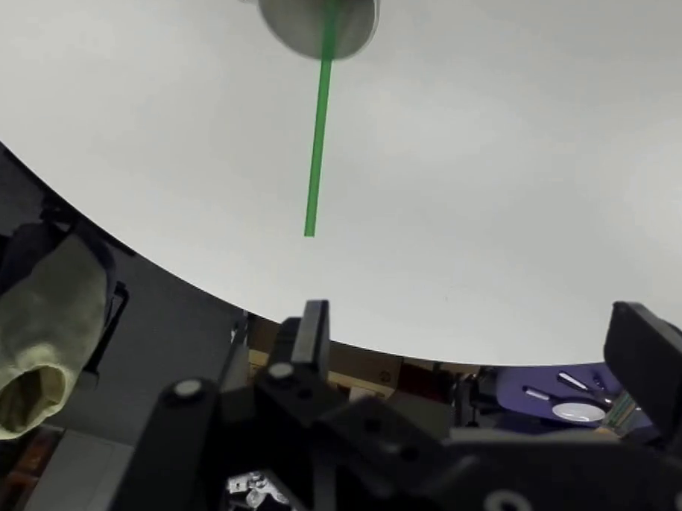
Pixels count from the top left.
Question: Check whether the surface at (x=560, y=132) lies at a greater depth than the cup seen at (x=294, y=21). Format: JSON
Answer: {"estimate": true}

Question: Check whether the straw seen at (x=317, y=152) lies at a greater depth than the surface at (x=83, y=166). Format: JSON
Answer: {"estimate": false}

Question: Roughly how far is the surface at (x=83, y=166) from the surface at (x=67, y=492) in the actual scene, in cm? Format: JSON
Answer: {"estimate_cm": 490.3}

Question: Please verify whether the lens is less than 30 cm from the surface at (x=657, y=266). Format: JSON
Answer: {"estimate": false}

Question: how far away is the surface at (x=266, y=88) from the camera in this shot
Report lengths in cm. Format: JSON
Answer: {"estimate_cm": 55.1}

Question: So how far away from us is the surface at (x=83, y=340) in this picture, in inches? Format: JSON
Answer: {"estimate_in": 56.7}

